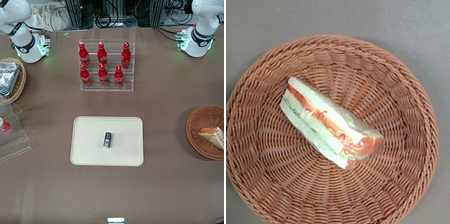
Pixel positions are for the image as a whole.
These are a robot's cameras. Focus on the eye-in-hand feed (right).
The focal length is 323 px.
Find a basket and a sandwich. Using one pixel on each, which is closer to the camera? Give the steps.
Basket: at (256, 182), depth ~ 47.3 cm
Sandwich: at (329, 124), depth ~ 37.5 cm
Comparison: 37.5 < 47.3
Closer: sandwich
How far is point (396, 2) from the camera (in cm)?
42.7
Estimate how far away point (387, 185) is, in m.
0.483
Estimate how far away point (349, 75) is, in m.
0.446
